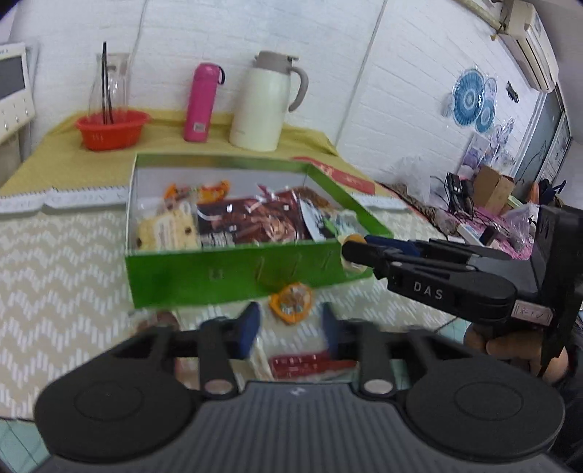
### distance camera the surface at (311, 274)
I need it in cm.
27.6

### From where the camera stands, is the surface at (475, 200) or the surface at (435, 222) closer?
surface at (435, 222)

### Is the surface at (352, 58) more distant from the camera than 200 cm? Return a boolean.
False

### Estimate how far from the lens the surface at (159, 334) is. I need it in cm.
8.2

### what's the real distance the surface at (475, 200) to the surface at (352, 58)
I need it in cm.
112.7

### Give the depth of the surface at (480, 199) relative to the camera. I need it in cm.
131.8

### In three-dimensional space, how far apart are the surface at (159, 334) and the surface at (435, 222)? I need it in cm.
95.9

